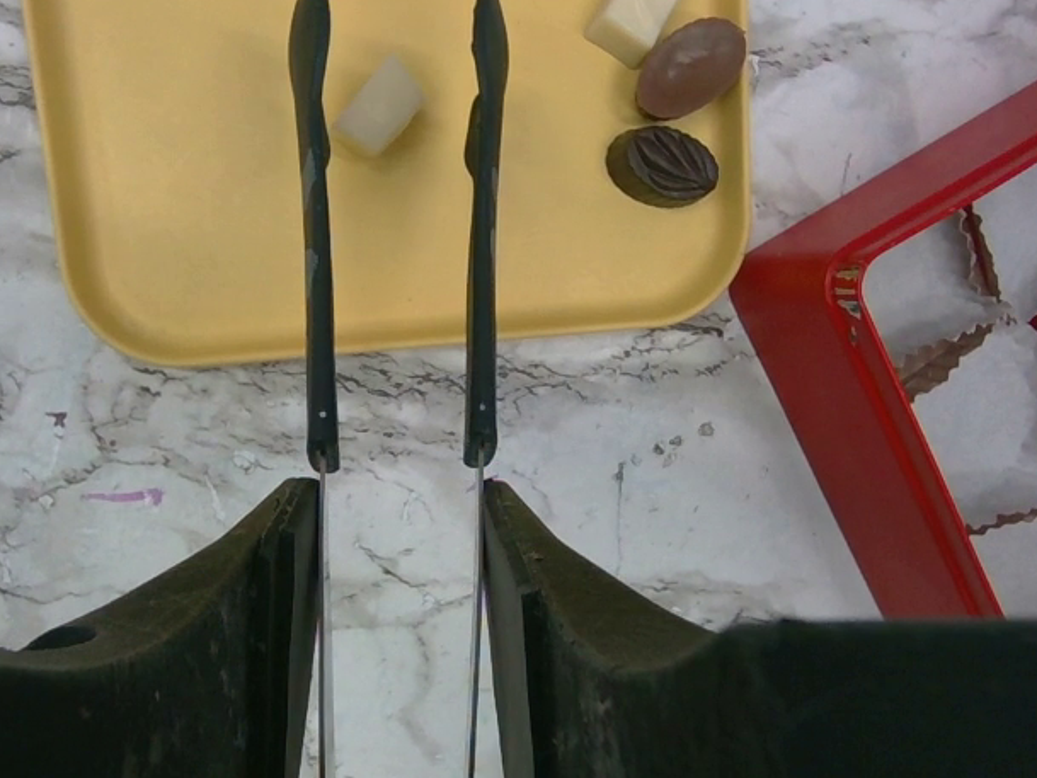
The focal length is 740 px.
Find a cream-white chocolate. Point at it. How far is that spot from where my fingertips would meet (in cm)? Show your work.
Where the fingertips would meet: at (400, 495), depth ≈ 14.9 cm
Cream-white chocolate: at (380, 106), depth ≈ 21.4 cm
Forward = object depth − fingertip depth = 21.4 − 14.9 = 6.5 cm
Right of the fingertips ≈ -0.8 cm
Down from the fingertips ≈ -10.4 cm
Total distance = √(forward² + right² + down²) = √(6.5² + (-0.8)² + (-10.4)²) = 12.3 cm
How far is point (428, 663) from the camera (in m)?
0.270
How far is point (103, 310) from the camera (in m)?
0.233
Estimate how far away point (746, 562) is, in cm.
27.8
